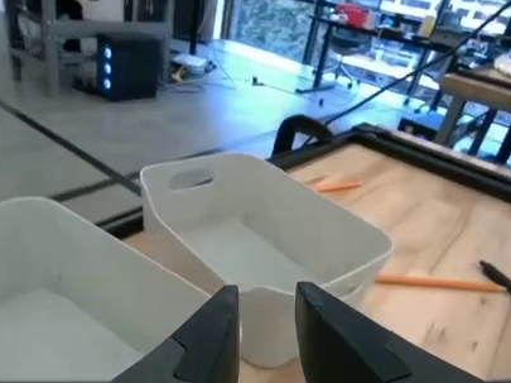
Prompt: Would a rightward motion of the gripper carry it toward the orange pencil at [432, 282]?
Response: yes

Prompt: Estimate from the photo: is the white bin at [246, 231] more than 20 centimetres from the gripper's fingertips in a straight line?
Response: yes

